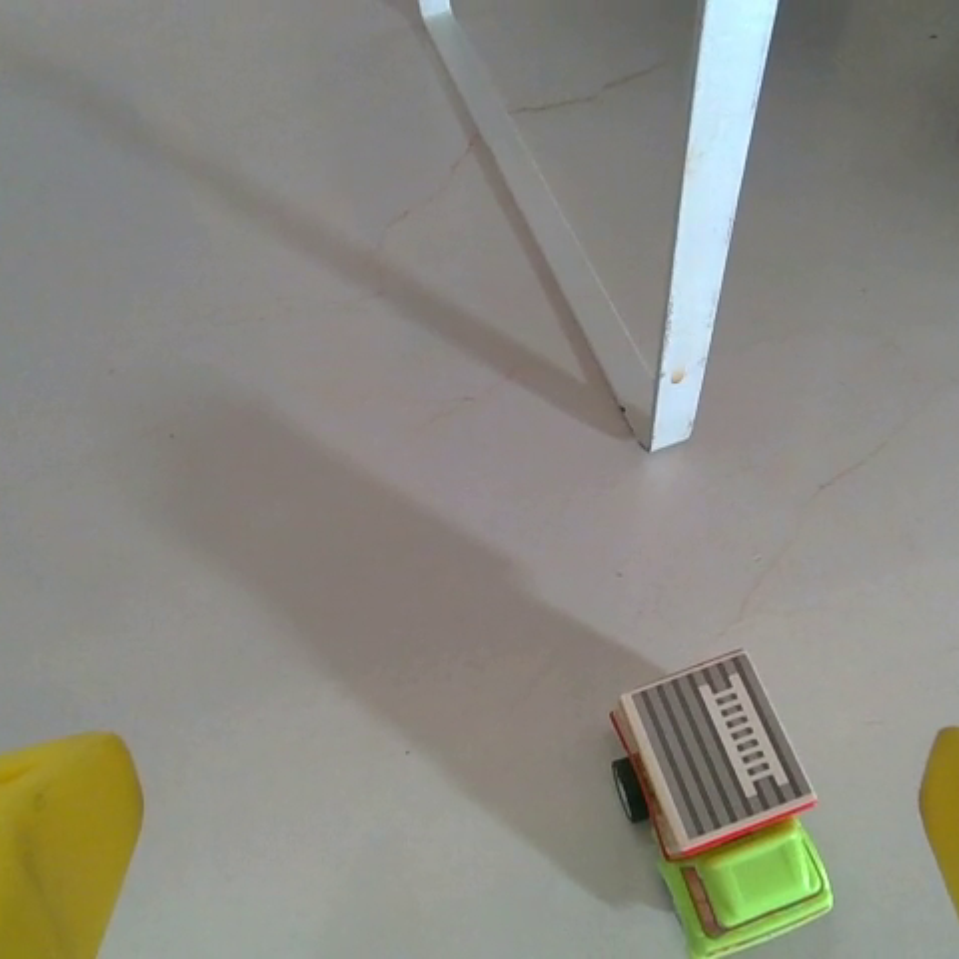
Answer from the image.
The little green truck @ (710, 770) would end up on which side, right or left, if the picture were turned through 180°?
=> Left.
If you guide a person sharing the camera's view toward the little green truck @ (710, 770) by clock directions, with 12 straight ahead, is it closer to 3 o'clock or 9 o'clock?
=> 3 o'clock.
